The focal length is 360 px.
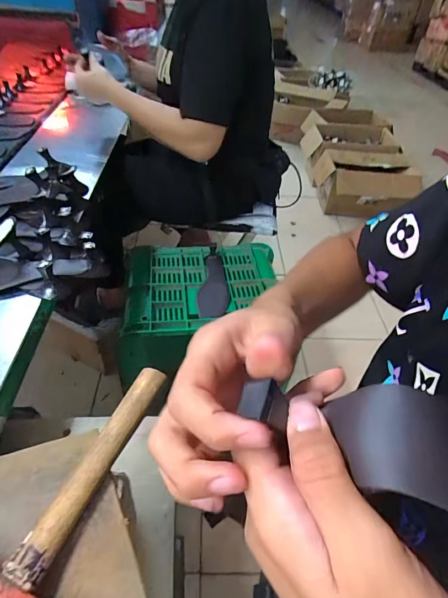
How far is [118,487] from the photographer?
30.7 cm

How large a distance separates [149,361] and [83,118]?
30.12 inches

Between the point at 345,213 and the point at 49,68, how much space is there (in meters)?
1.608

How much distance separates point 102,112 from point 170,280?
59.6 cm

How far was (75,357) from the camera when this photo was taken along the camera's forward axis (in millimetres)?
1369

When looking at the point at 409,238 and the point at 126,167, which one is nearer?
the point at 409,238

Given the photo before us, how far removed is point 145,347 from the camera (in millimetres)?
906

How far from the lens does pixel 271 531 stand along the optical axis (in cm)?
13.7

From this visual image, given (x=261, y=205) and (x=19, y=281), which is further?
(x=261, y=205)

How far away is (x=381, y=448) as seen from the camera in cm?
13.9

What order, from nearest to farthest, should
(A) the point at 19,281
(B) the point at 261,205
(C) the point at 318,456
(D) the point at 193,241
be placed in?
(C) the point at 318,456 < (A) the point at 19,281 < (B) the point at 261,205 < (D) the point at 193,241

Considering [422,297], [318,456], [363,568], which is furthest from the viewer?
[422,297]

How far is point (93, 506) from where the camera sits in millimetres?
292

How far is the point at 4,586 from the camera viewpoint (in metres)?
0.234

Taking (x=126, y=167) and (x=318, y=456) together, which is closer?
(x=318, y=456)

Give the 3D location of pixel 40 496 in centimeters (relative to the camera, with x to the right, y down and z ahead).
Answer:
(-14.9, 16.0, 29.5)

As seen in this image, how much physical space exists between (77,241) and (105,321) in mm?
670

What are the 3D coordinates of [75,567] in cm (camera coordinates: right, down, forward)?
(-10.8, 19.6, 26.5)

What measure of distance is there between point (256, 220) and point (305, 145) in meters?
1.834

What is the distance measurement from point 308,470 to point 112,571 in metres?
0.223

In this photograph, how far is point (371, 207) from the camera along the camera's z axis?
212.3cm

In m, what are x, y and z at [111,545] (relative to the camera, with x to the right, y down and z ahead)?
(-0.087, 0.190, 0.280)

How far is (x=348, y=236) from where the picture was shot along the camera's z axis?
42.1cm
